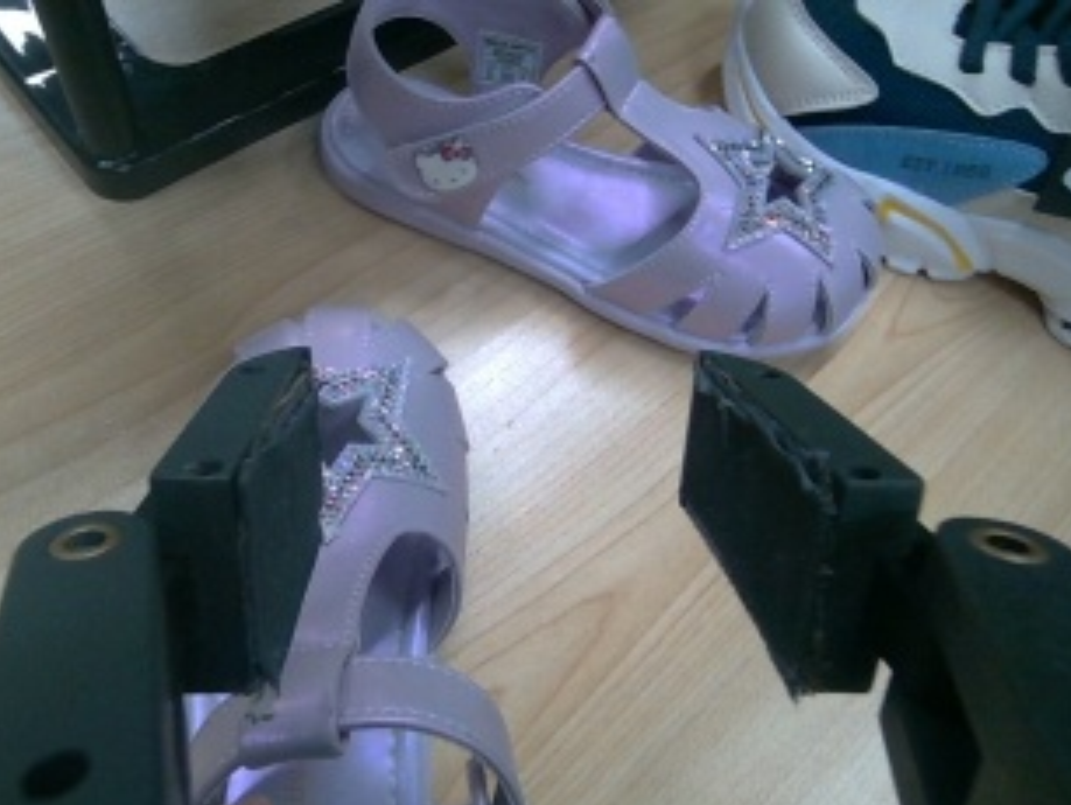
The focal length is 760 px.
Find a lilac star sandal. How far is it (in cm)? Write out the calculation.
Pixel: (705, 236)
Edge pixels: (350, 42), (870, 285)
Span in pixels = √((870 - 350)² + (285 - 42)²) = 574 px
Actual span ≈ 16.2 cm
Distance = focal length · actual span / span in pixels = 760 · 16.2 / 574 = 21.4 cm
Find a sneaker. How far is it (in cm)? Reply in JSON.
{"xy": [1002, 110], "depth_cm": 22.8}
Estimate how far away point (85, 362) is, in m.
0.208
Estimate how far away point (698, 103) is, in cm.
29.0
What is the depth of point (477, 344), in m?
0.229
